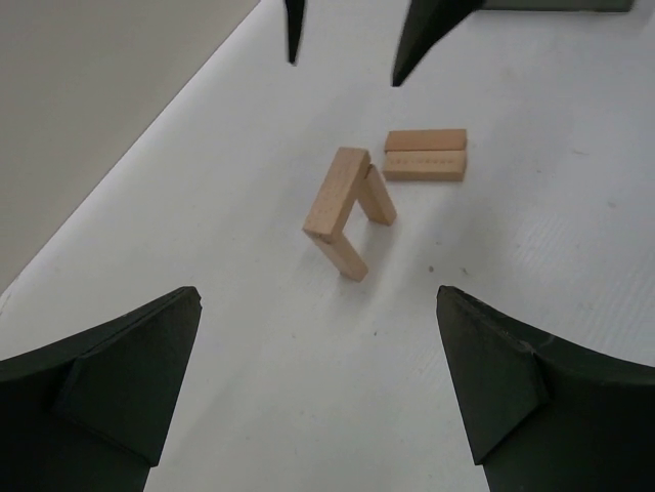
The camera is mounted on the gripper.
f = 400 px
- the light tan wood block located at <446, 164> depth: 35.7 cm
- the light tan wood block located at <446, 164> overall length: 7.4 cm
